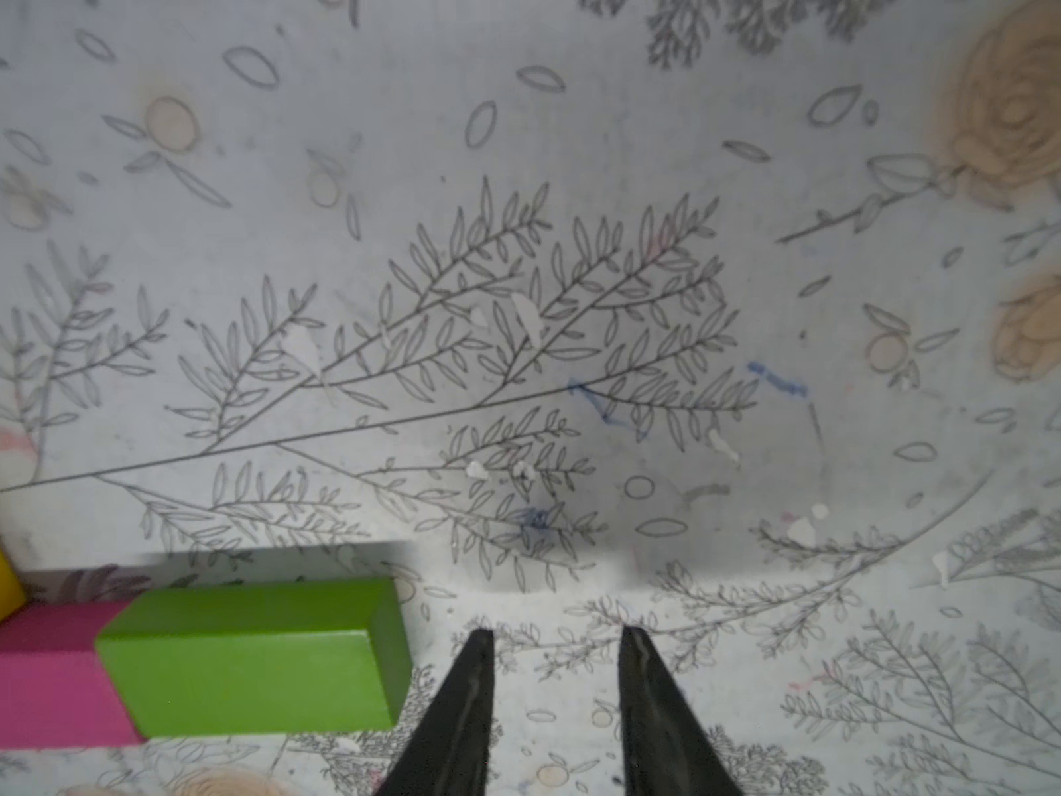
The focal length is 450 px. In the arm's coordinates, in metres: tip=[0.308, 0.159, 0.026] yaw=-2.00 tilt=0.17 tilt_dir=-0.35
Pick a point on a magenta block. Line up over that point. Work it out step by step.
Magenta block: pixel (42, 675)
Spot straight below the gripper: (560, 602)
Offset right in the image ~ -0.115 m
Offset up in the image ~ -0.008 m
Image right, in the arm's axes = (cos(yaw), sin(yaw)) = (cos(-2.00), sin(-2.00)) = (-0.416, -0.909)
Image up, in the arm's axes = (-sin(yaw), cos(yaw)) = (0.909, -0.416)
Move = offset right * image right + offset up * image up = -0.115 * (-0.416, -0.909) + (-0.008) * (0.909, -0.416) = (0.041, 0.108) m
Target = tip + move = (0.308, 0.159) + (0.041, 0.108) = (0.349, 0.267) m
Length of the move = sqrt(0.041**2 + 0.108**2) = 0.116 m
Lined up to begin with (within 0.02 m)? 0.116 >= 0.02, so no
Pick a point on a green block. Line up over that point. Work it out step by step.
Green block: pixel (277, 656)
Spot straight below the gripper: (560, 602)
Offset right in the image ~ -0.062 m
Offset up in the image ~ -0.002 m
Image right, in the arm's axes = (cos(yaw), sin(yaw)) = (cos(-2.00), sin(-2.00)) = (-0.416, -0.909)
Image up, in the arm's axes = (-sin(yaw), cos(yaw)) = (0.909, -0.416)
Move = offset right * image right + offset up * image up = -0.062 * (-0.416, -0.909) + (-0.002) * (0.909, -0.416) = (0.024, 0.057) m
Target = tip + move = (0.308, 0.159) + (0.024, 0.057) = (0.332, 0.216) m
Length of the move = sqrt(0.024**2 + 0.057**2) = 0.062 m
Lined up to begin with (within 0.02 m)? 0.062 >= 0.02, so no
